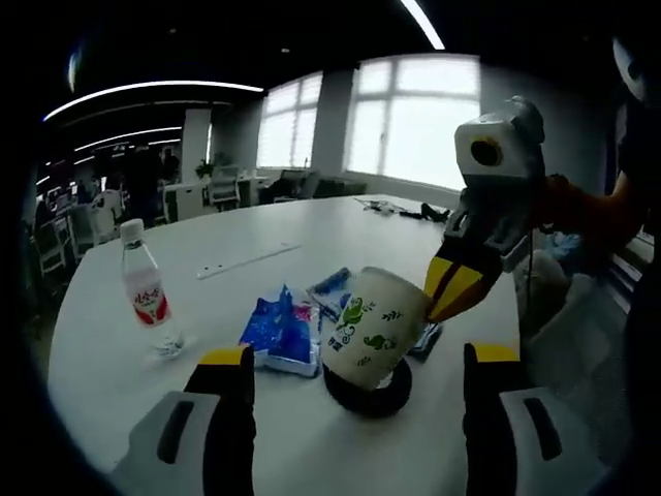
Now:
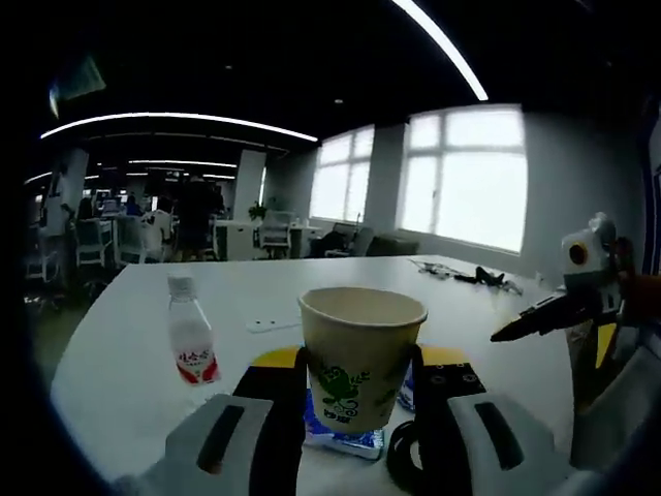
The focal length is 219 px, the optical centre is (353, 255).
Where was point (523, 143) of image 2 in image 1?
[477, 89]
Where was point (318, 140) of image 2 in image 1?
[264, 90]
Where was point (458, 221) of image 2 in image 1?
[407, 163]
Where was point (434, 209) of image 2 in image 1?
[382, 151]
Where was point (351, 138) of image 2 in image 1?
[298, 86]
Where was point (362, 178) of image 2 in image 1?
[308, 124]
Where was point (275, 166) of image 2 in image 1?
[220, 122]
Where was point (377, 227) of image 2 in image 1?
[324, 171]
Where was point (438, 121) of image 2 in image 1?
[389, 66]
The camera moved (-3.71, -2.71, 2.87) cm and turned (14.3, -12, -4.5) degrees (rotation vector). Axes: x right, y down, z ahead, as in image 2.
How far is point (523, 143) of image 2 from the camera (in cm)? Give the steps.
Match in image 1: (477, 89)
Lens distortion: too large to triangulate
Estimated depth ≈ 162.3 cm
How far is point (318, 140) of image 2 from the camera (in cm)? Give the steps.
Match in image 1: (264, 90)
Lens distortion: too large to triangulate
Estimated depth ≈ 426.0 cm
